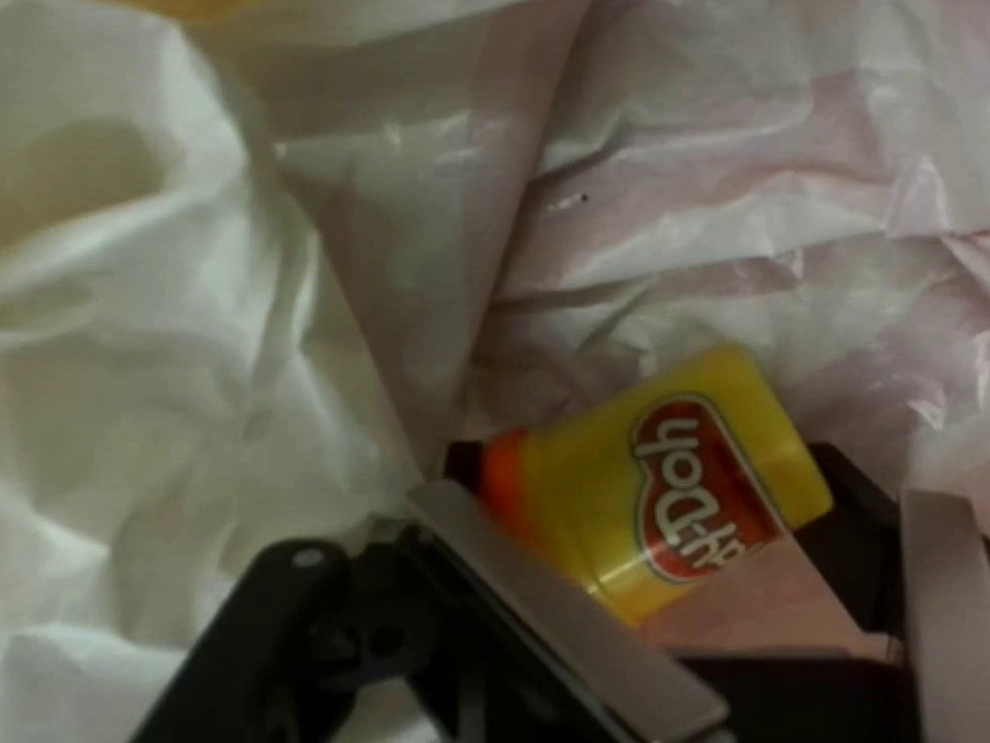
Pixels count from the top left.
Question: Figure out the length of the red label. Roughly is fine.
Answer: 3 cm.

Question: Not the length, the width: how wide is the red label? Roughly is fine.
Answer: 2 cm.

